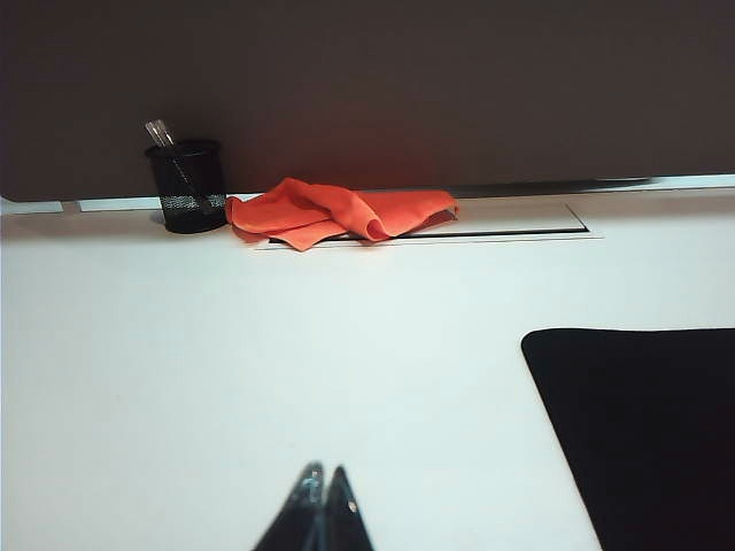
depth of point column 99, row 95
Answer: The estimated depth of point column 99, row 95 from the camera is 673 millimetres.
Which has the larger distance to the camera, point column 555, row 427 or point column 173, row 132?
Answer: Of point column 555, row 427 and point column 173, row 132, the more remote from the camera is point column 173, row 132.
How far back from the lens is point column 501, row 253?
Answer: The image puts point column 501, row 253 at a depth of 566 millimetres.
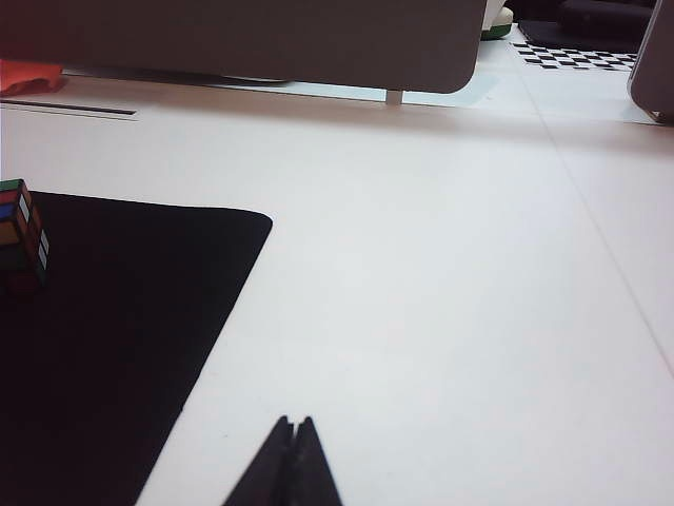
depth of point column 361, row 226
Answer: The estimated depth of point column 361, row 226 from the camera is 412 millimetres.
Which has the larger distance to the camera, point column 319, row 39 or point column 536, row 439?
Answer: Of point column 319, row 39 and point column 536, row 439, the more remote from the camera is point column 319, row 39.
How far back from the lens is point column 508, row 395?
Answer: The image puts point column 508, row 395 at a depth of 270 millimetres.
